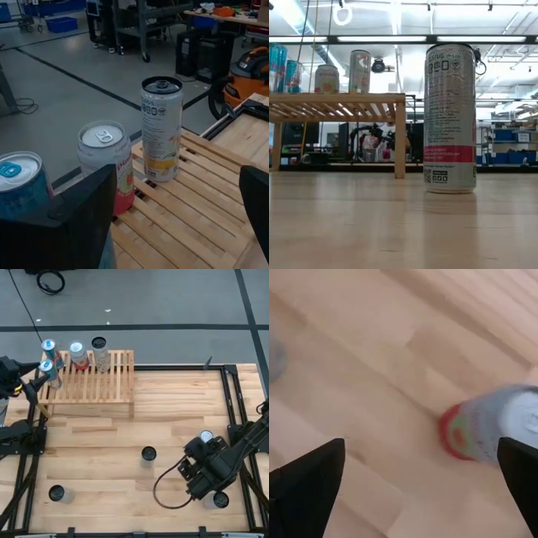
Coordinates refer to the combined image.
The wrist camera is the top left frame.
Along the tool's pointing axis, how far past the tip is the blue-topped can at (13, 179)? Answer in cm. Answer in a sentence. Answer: Looking down the gripper's axis, the fingertips are behind the blue-topped can at (13, 179) by 8.6 cm.
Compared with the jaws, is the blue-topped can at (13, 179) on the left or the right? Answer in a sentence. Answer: The side of the gripper that the blue-topped can at (13, 179) is on is the left.
